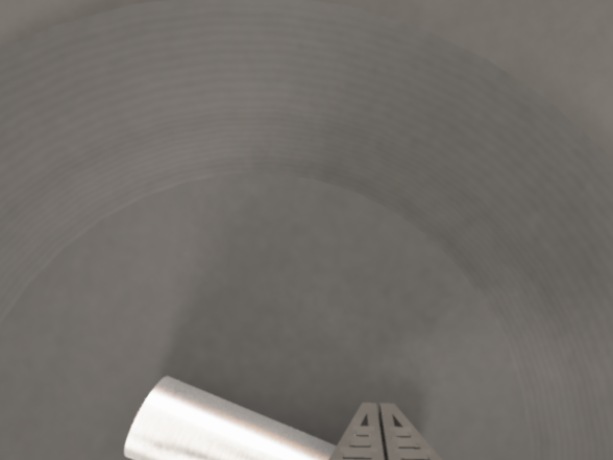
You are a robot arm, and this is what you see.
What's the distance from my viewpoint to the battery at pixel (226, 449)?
9.4 centimeters.
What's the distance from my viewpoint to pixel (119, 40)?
13.1 centimeters.
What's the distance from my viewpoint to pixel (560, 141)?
12.7 centimeters.
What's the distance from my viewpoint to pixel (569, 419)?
11.2 centimeters.
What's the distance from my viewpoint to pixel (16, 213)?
12.2 centimeters.
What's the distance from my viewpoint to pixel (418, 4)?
15.7 centimeters.
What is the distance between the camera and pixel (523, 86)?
13.1 centimeters.
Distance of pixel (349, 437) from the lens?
8.9 centimeters.
